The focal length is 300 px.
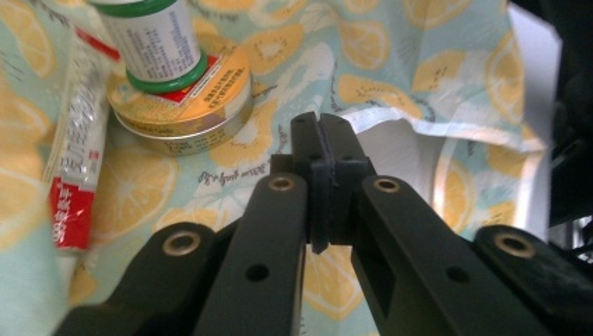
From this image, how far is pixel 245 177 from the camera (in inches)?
6.94

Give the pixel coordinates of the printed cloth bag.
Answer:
[411, 63]

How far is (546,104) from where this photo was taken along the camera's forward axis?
279 mm

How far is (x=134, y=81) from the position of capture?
16.1 centimetres

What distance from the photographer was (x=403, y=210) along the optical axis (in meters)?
0.071

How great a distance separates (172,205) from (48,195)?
0.053m

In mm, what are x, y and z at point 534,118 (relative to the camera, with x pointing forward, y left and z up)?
(269, -213, 44)

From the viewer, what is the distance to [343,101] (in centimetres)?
20.8

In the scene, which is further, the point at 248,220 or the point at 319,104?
the point at 319,104

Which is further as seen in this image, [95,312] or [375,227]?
[375,227]

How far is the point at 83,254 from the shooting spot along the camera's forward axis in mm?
140

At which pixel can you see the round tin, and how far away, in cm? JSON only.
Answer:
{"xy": [185, 105], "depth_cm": 15.9}

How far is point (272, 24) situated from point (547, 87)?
0.266 metres

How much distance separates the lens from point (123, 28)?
0.447 ft

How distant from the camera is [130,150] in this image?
16.8 cm

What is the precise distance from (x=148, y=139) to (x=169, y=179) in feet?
0.079

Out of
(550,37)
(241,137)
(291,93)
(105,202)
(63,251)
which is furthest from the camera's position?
(550,37)

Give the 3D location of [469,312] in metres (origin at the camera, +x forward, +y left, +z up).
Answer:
(0.046, -0.027, -0.022)

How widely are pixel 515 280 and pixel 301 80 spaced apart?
0.179 m
